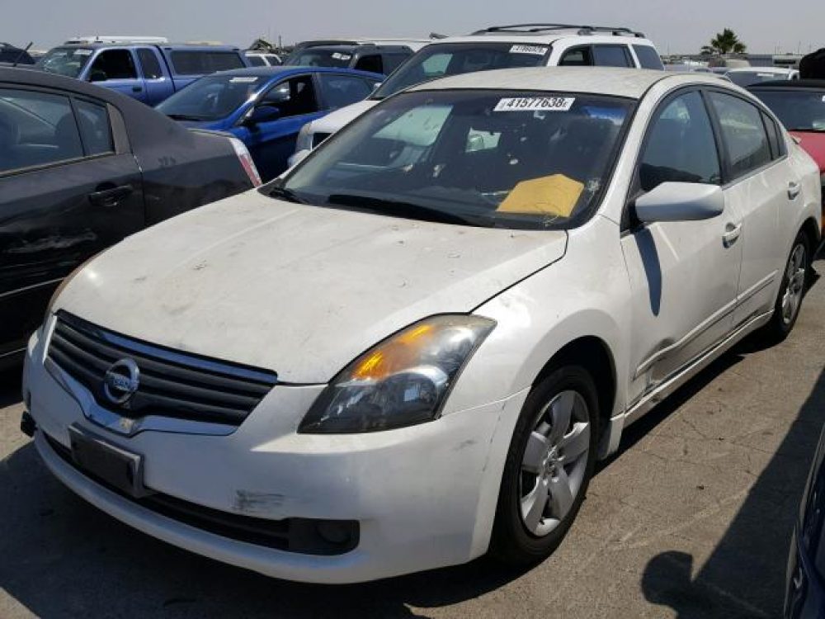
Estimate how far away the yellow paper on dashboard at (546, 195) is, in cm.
350.4
